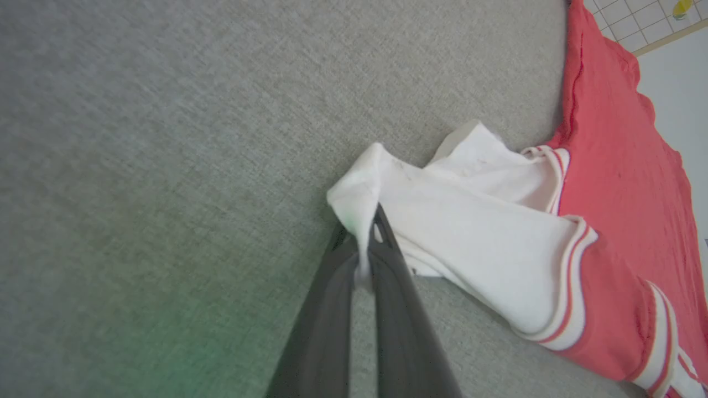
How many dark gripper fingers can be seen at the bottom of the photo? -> Two dark gripper fingers can be seen.
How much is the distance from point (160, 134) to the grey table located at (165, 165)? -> 1.0 centimeters.
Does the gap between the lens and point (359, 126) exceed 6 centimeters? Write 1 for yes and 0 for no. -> 1
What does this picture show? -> A gripper with dark fingers is at the white end of a red and white striped piece of fabric, which looks like a garment, on a grey surface.
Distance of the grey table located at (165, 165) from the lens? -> 8.3 centimeters.
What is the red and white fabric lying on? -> It is lying on a grey, fabric-like surface.
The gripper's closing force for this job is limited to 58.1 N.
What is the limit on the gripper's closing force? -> The closing force is limited to 58.1 N.
